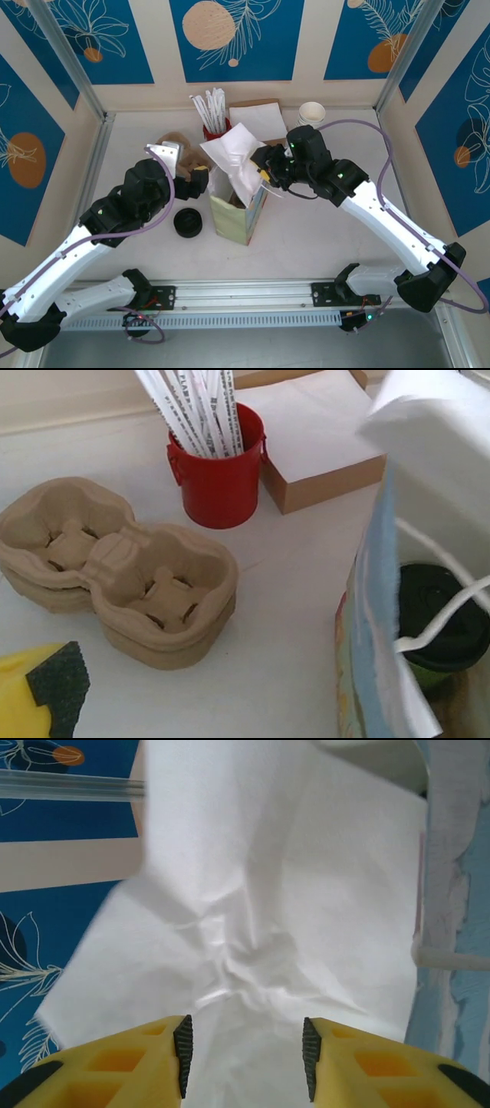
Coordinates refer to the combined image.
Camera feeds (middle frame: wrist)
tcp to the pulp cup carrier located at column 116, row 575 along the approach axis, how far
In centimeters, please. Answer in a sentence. Depth-wise, along the approach, the pulp cup carrier located at column 116, row 575 lies in front of the fingers by 22.7cm.
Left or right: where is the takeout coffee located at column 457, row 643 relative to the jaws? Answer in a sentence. To bring the tool in line with the takeout coffee located at column 457, row 643, nudge it right.
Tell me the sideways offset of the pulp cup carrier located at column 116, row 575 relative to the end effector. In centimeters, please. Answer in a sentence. With respect to the gripper tips, the lateral displacement of the pulp cup carrier located at column 116, row 575 is 14.5cm left.
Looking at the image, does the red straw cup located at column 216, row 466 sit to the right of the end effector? No
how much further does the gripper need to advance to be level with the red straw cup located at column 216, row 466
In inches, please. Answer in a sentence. Only counting the approach direction, the red straw cup located at column 216, row 466 is forward of the fingertip plane by 13.0in.
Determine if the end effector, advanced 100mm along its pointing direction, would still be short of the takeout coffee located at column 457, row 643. Yes
